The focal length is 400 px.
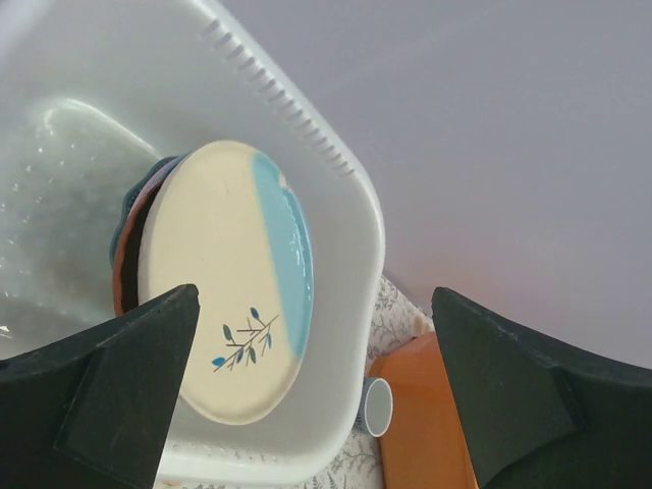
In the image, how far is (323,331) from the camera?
0.397m

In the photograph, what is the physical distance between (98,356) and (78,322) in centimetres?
28.0

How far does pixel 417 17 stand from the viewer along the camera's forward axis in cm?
32.0

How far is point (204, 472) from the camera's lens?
0.752 feet

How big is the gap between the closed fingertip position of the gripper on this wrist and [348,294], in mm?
260

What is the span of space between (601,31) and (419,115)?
0.518 feet

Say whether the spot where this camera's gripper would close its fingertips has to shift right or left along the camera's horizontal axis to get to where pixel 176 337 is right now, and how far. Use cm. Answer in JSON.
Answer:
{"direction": "left", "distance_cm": 4.5}

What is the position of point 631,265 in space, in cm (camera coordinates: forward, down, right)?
(53.2, 2.3, 42.2)

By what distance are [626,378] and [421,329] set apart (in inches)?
29.94

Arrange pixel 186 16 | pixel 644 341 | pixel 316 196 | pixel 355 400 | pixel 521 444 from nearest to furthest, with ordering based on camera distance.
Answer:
pixel 521 444 → pixel 186 16 → pixel 355 400 → pixel 316 196 → pixel 644 341

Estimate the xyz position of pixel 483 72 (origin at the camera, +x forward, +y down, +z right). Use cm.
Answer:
(34.6, -15.3, 14.4)

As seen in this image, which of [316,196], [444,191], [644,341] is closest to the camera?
[316,196]

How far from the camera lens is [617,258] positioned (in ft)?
1.726

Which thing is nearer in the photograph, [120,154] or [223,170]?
[223,170]

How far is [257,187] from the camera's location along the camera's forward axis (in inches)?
12.57

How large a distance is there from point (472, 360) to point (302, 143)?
28.8 cm

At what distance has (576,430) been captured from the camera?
0.221ft

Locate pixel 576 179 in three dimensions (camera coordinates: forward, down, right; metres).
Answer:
(0.424, -0.073, 0.277)

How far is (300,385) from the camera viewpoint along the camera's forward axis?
37.6 cm

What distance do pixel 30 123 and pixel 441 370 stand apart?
53.7 centimetres

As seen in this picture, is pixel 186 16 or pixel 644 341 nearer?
pixel 186 16

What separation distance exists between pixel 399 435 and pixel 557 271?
338mm

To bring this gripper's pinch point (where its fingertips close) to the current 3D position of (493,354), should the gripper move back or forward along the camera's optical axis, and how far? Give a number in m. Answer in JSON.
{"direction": "back", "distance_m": 0.050}

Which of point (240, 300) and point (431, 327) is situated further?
point (431, 327)

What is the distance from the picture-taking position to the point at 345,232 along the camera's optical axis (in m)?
0.422

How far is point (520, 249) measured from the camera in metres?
0.564

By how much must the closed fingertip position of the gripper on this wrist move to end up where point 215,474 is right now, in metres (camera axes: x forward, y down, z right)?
(0.086, 0.116, -0.060)
